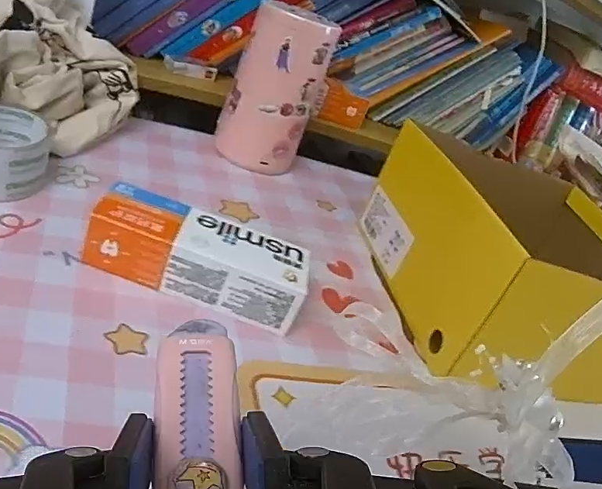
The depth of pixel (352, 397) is 358 millimeters.
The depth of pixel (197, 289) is 366 millimeters.
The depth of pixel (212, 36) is 648 millimeters.
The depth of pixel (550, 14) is 836 millimeters.
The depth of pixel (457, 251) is 412 millimeters.
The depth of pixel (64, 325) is 312 millimeters.
